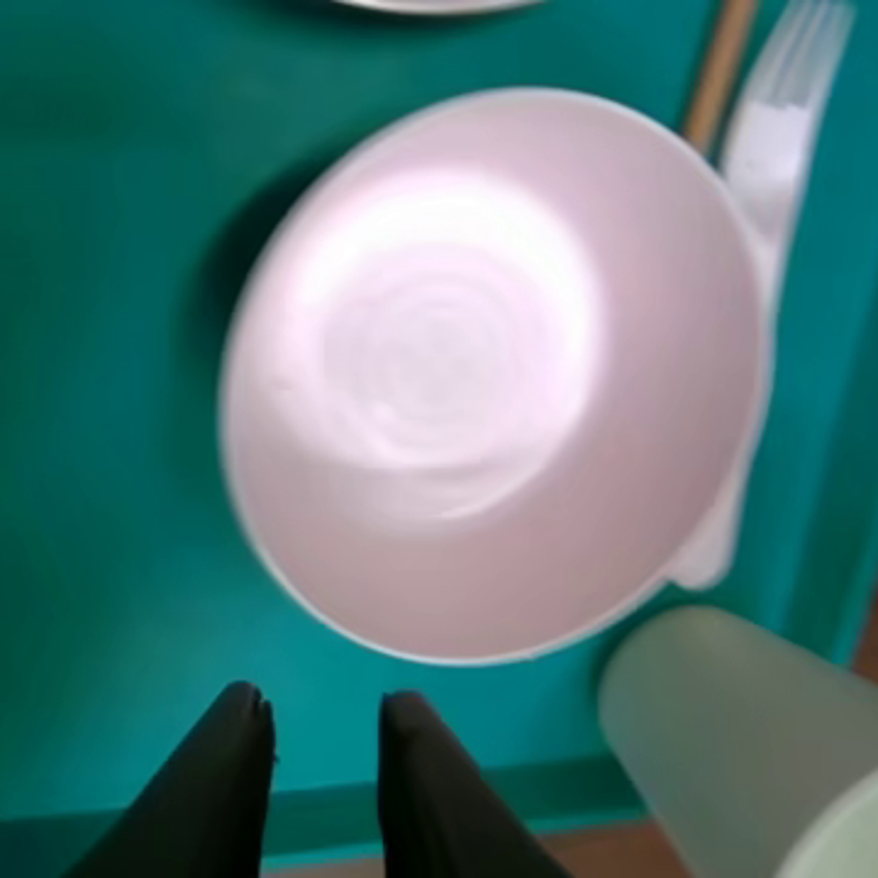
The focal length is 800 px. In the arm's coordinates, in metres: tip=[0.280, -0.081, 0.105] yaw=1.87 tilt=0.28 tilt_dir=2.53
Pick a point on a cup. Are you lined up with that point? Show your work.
Cup: at (803, 781)
Where the gripper would land: (250, 527)
Error right in the image ~ 0.120 m
Error up in the image ~ -0.061 m
Image right, in the arm's axes = (cos(yaw), sin(yaw)) = (cos(1.87), sin(1.87)) = (-0.295, 0.956)
Image up, in the arm's axes = (-sin(yaw), cos(yaw)) = (-0.956, -0.295)
Move = error right * image right + error up * image up = 0.120 * (-0.295, 0.956) + (-0.061) * (-0.956, -0.295) = (0.023, 0.133) m
Goal = tip + move = (0.280, -0.081) + (0.023, 0.133) = (0.303, 0.052) m
Distance to move = sqrt(0.023**2 + 0.133**2) = 0.135 m
Lined up (within 0.02 m)? 0.135 >= 0.02, so no
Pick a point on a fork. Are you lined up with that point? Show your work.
Fork: at (776, 118)
Where the gripper would land: (250, 527)
Error right in the image ~ 0.141 m
Error up in the image ~ 0.084 m
Image right, in the arm's axes = (cos(yaw), sin(yaw)) = (cos(1.87), sin(1.87)) = (-0.295, 0.956)
Image up, in the arm's axes = (-sin(yaw), cos(yaw)) = (-0.956, -0.295)
Move = error right * image right + error up * image up = 0.141 * (-0.295, 0.956) + 0.084 * (-0.956, -0.295) = (-0.122, 0.110) m
Goal = tip + move = (0.280, -0.081) + (-0.122, 0.110) = (0.158, 0.029) m
Distance to move = sqrt((-0.122)**2 + 0.110**2) = 0.164 m
Lined up (within 0.02 m)? 0.164 >= 0.02, so no
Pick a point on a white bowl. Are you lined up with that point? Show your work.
White bowl: at (496, 374)
Where the gripper would land: (250, 527)
Error right in the image ~ 0.071 m
Error up in the image ~ 0.019 m
Image right, in the arm's axes = (cos(yaw), sin(yaw)) = (cos(1.87), sin(1.87)) = (-0.295, 0.956)
Image up, in the arm's axes = (-sin(yaw), cos(yaw)) = (-0.956, -0.295)
Move = error right * image right + error up * image up = 0.071 * (-0.295, 0.956) + 0.019 * (-0.956, -0.295) = (-0.039, 0.062) m
Goal = tip + move = (0.280, -0.081) + (-0.039, 0.062) = (0.241, -0.019) m
Distance to move = sqrt((-0.039)**2 + 0.062**2) = 0.073 m
Lined up (within 0.02 m)? 0.073 >= 0.02, so no
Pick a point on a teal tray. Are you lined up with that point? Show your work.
Teal tray: at (13, 169)
Where the gripper would land: (250, 527)
Error right in the image ~ -0.044 m
Error up in the image ~ 0.068 m
Image right, in the arm's axes = (cos(yaw), sin(yaw)) = (cos(1.87), sin(1.87)) = (-0.295, 0.956)
Image up, in the arm's axes = (-sin(yaw), cos(yaw)) = (-0.956, -0.295)
Move = error right * image right + error up * image up = -0.044 * (-0.295, 0.956) + 0.068 * (-0.956, -0.295) = (-0.052, -0.062) m
Goal = tip + move = (0.280, -0.081) + (-0.052, -0.062) = (0.228, -0.143) m
Distance to move = sqrt((-0.052)**2 + (-0.062)**2) = 0.081 m
Lined up (within 0.02 m)? 0.081 >= 0.02, so no
